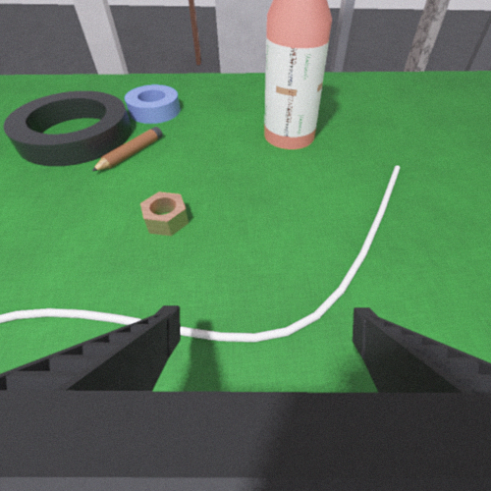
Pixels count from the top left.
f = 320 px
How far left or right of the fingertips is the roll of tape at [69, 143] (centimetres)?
left by 18.6 cm
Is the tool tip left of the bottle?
yes
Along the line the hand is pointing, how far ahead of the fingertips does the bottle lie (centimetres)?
around 13.4 cm
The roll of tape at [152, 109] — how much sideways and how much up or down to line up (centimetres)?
left by 13.0 cm and up by 16.7 cm
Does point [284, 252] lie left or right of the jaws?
right
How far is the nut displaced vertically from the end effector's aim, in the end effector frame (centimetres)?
up by 5.8 cm
